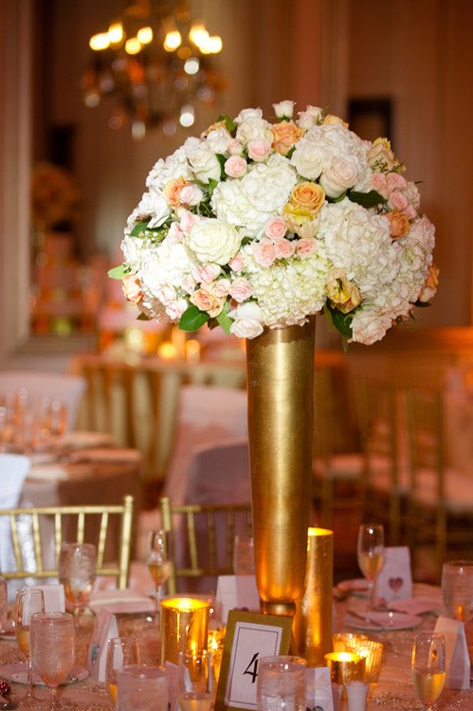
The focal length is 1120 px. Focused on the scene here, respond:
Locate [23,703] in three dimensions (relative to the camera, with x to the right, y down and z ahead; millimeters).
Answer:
(-354, 579, 1861)

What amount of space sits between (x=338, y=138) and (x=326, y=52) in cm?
696

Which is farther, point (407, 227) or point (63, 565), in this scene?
point (63, 565)

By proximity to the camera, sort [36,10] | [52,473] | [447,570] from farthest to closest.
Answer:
[36,10] → [52,473] → [447,570]

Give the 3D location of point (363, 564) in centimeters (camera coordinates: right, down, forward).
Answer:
(27, 45, 240)

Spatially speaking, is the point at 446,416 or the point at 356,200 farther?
the point at 446,416

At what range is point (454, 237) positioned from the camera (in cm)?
903

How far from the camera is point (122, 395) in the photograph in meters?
7.20

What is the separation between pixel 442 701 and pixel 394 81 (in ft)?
26.1

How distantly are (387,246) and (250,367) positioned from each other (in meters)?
0.31

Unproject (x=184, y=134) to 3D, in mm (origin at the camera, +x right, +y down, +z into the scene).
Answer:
(-541, -2296, 11660)

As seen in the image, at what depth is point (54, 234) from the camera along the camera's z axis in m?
11.7

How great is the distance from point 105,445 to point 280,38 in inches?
263

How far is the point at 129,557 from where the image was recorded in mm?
2812

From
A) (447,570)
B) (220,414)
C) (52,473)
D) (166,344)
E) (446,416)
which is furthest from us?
(166,344)

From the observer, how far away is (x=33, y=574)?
9.07 ft

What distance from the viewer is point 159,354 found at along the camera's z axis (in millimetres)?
7900

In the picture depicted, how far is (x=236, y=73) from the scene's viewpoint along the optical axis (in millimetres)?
11348

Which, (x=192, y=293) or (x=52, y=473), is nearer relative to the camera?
(x=192, y=293)

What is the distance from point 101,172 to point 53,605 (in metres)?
10.2

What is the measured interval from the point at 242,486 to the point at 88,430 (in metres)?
3.45

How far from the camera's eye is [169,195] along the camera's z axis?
5.96ft

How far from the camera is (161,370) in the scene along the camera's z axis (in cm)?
713
